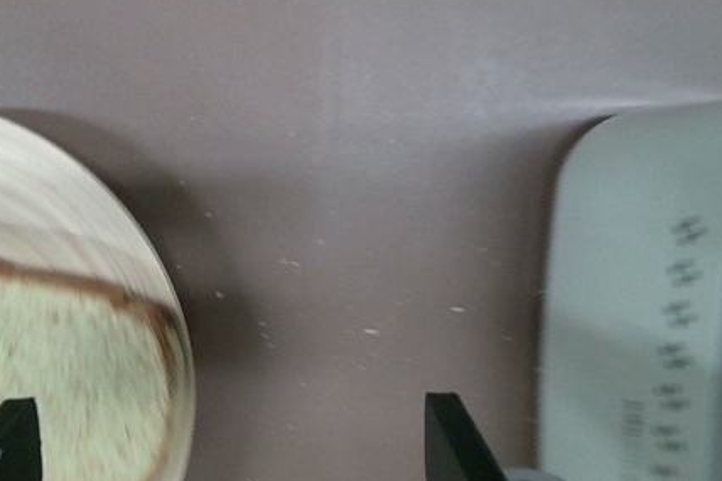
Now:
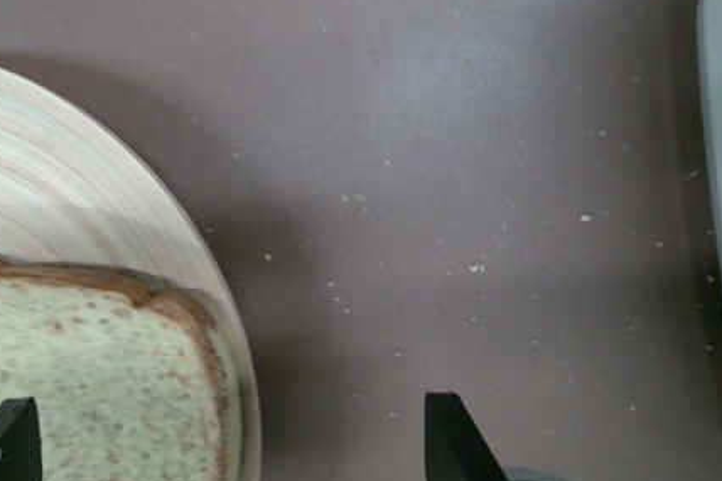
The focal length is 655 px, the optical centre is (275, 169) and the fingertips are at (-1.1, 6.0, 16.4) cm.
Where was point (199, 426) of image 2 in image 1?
[155, 398]
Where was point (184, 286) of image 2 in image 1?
[145, 295]
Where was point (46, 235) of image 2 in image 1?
[42, 249]
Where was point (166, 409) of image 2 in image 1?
[131, 384]
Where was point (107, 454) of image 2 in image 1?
[85, 413]
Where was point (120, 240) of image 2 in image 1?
[100, 259]
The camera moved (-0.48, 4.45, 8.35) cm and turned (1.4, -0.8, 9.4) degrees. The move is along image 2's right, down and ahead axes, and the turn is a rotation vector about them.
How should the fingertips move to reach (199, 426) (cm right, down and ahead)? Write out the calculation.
Same point in image 1: (155, 398)
Lens distortion: small
Corrected for the turn = (155, 398) rotated by (-1.4, 0.8, -9.4) degrees = (204, 432)
Disparity in y = 432 - 426 = 6 px, too small to triangulate
Depth ~ 23.1 cm
Right of the camera = (x - centre x) * depth / focal length = (199 - 275) * 23.1 / 655 = -2.7 cm
Down from the camera = (y - centre y) * depth / focal length = (426 - 169) * 23.1 / 655 = 9.1 cm
From the fingertips = (right, down, depth) - fingertips = (-2.7, 9.1, 23.1) - (-1.1, 6.0, 16.4) = (-1.6, 3.1, 6.7) cm
Between the fingers? no
